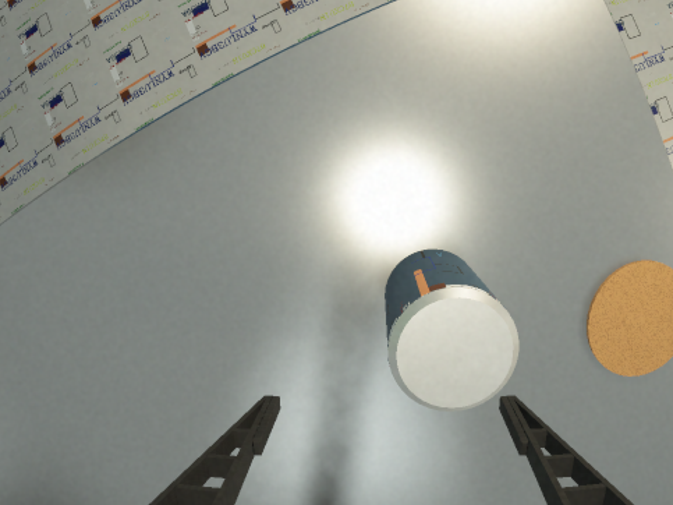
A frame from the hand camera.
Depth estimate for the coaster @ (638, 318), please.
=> Close to 35.8cm.
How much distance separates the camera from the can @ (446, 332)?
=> The can @ (446, 332) sits about 24.9cm away.
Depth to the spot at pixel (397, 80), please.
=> The spot at pixel (397, 80) sits about 34.8cm away.
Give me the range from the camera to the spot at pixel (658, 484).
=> It's about 38.5cm away.
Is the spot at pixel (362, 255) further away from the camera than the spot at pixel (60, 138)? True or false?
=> false
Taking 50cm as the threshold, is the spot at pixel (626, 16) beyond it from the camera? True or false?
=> true
